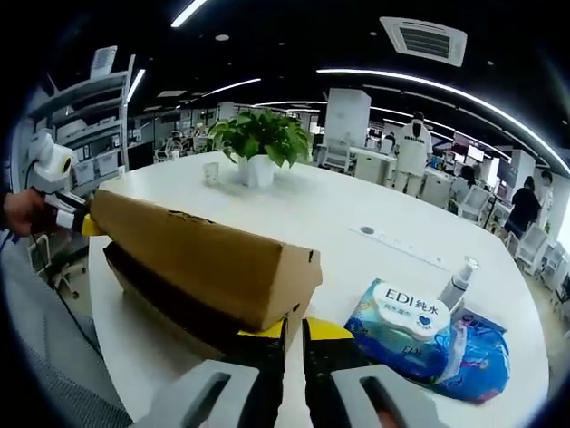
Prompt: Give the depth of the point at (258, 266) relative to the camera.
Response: 8.4 centimetres

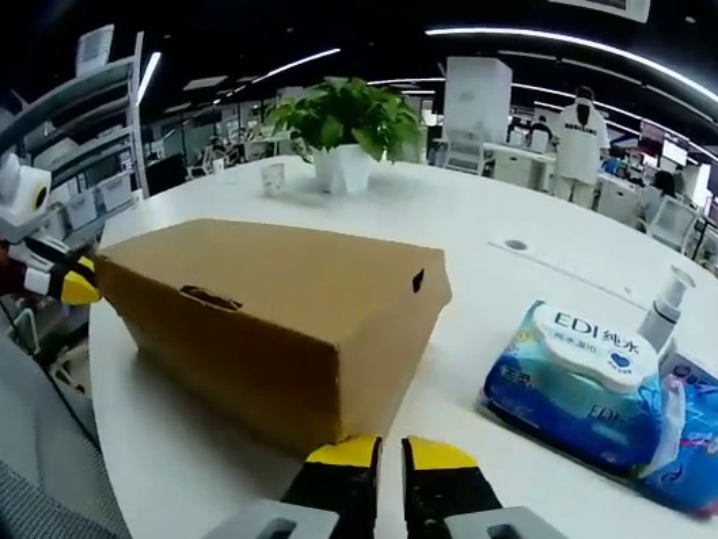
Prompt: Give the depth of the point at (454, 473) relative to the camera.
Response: 6.8 centimetres

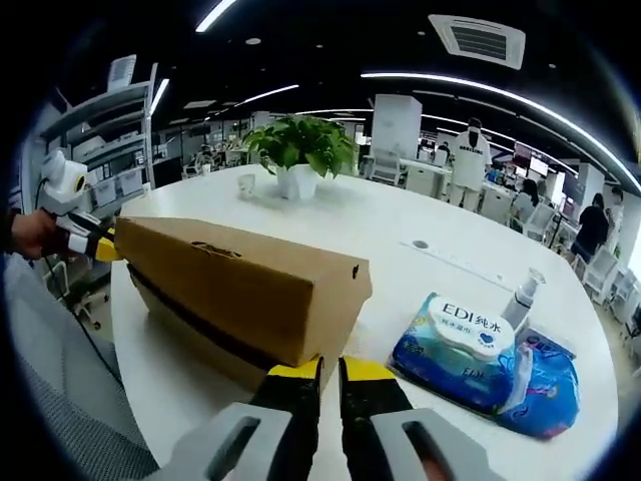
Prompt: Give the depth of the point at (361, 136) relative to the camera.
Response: 543.4 centimetres

